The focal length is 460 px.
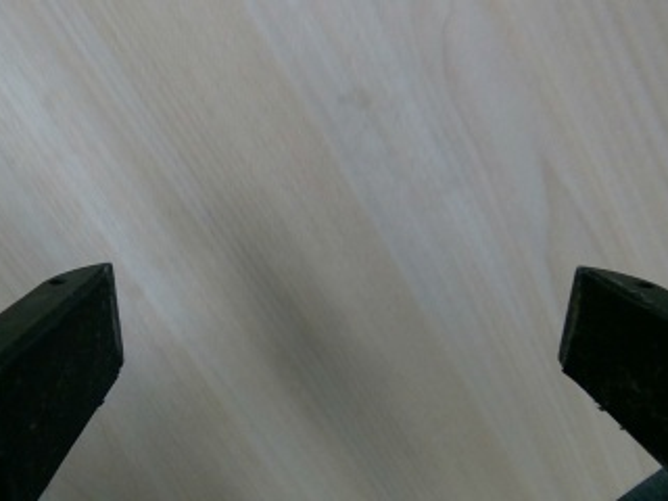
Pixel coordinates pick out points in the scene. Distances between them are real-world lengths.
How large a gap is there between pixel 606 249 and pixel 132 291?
18.1cm

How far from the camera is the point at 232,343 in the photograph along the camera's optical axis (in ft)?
0.522

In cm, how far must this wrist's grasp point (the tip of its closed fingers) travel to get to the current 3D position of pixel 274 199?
5.4

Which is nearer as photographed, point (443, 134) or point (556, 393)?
point (443, 134)

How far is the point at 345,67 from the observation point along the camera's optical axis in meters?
0.157

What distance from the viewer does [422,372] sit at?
176mm

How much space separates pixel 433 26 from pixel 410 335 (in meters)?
0.112

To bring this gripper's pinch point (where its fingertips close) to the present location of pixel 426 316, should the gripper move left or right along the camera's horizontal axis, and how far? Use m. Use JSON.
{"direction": "right", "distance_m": 0.035}

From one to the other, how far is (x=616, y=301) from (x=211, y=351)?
0.402 feet

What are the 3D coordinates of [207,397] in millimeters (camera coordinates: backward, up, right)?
(-159, -53, -45)

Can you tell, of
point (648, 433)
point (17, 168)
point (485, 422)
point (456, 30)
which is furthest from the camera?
point (485, 422)

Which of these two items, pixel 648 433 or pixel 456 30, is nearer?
pixel 648 433

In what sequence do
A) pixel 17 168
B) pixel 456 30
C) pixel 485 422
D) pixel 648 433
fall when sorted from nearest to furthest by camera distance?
pixel 648 433 < pixel 17 168 < pixel 456 30 < pixel 485 422

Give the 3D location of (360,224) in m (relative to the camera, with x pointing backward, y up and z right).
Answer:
(-0.165, 0.009, 0.009)

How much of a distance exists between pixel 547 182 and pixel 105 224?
16.1 cm

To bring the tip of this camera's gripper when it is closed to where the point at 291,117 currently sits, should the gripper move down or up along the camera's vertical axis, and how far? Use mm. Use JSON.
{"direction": "up", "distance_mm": 52}

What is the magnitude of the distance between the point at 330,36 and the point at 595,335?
0.403 feet

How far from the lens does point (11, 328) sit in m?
0.062

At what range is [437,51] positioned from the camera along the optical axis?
0.164 m

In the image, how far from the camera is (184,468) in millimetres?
160

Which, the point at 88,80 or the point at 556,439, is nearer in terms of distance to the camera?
the point at 88,80

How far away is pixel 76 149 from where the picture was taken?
0.141 meters

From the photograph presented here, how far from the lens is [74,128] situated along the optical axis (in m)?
0.140

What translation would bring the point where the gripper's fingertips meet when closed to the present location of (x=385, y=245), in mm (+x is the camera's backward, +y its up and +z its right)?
(-55, 8, 19)

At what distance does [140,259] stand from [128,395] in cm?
4.8

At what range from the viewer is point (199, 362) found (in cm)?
15.7

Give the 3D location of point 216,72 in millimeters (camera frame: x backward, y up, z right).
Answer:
(-148, 59, -39)
